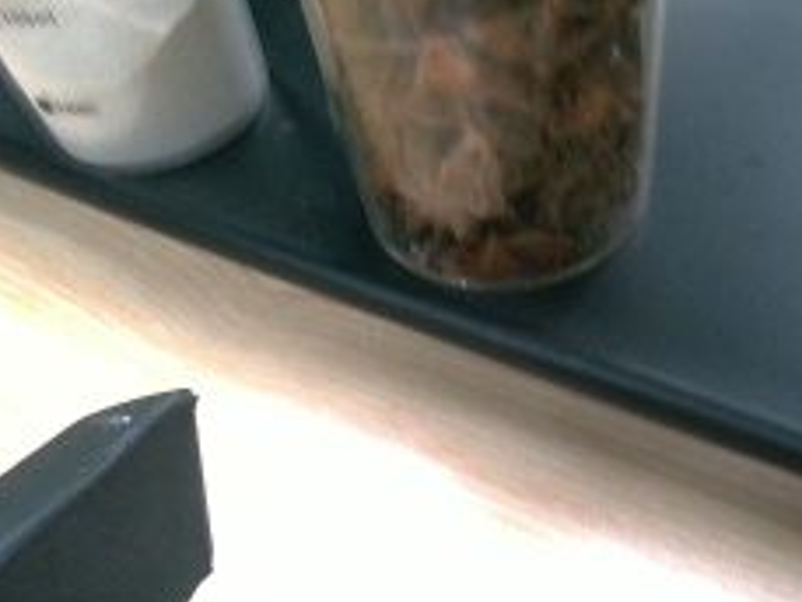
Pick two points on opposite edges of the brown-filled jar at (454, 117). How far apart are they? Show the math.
Real size ≈ 6.0 cm
Endpoints: (334, 117), (649, 117)
Size in pixels = 649 − 334 = 315 px
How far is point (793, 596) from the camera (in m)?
0.126
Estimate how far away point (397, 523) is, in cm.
13.9
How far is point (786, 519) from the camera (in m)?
0.134
